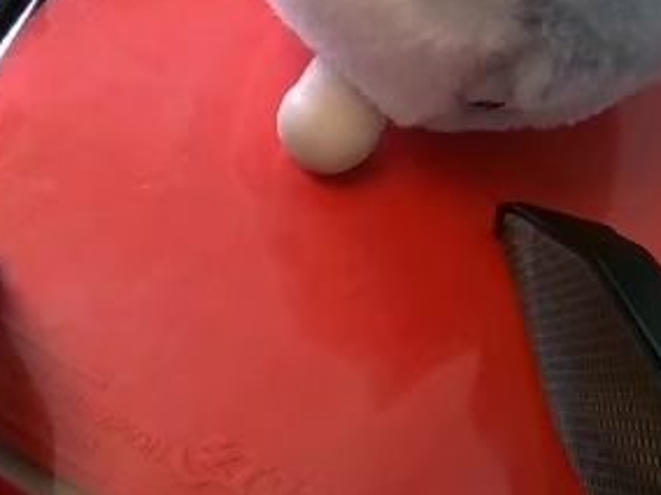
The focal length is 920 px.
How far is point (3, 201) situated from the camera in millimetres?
134

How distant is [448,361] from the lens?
0.136 meters

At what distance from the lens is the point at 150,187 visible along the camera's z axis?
0.140 meters

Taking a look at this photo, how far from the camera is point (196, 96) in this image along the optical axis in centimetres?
14.7

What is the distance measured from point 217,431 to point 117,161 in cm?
4.5

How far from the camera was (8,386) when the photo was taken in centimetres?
12.5

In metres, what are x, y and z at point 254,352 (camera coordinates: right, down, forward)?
(-0.011, 0.015, 0.133)

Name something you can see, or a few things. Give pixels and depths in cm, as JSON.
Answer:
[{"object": "paddle", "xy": [215, 254], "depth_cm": 13.7}]

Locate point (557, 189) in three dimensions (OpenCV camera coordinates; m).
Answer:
(0.035, -0.009, 0.148)

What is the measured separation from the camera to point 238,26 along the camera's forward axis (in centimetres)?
15.2

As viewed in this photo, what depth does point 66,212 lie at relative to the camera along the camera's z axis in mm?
136

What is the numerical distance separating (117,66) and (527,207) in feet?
0.225

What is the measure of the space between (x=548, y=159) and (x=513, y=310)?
2.6 centimetres

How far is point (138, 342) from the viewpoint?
13.0 centimetres
